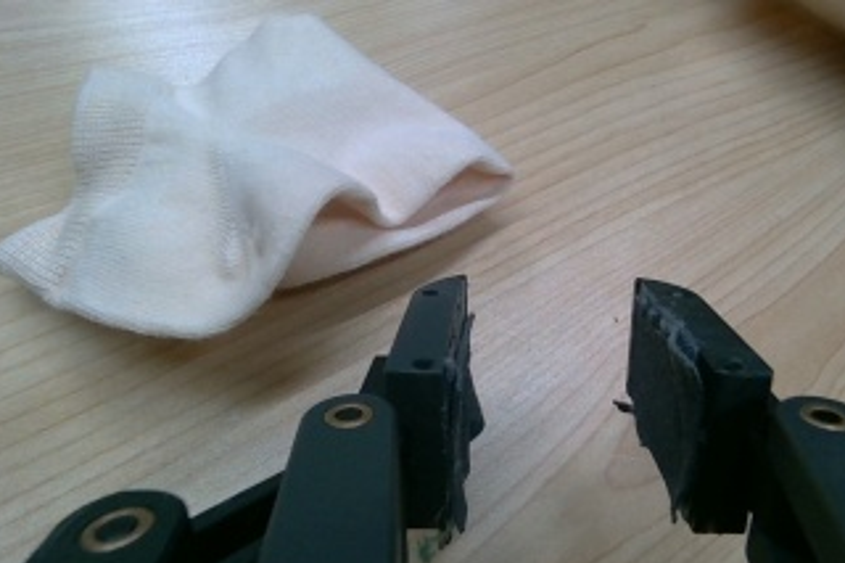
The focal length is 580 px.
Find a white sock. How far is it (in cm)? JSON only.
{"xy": [265, 175], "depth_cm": 11.8}
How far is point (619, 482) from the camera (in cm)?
12.1
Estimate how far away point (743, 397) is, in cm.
7.0
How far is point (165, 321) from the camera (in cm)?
10.6
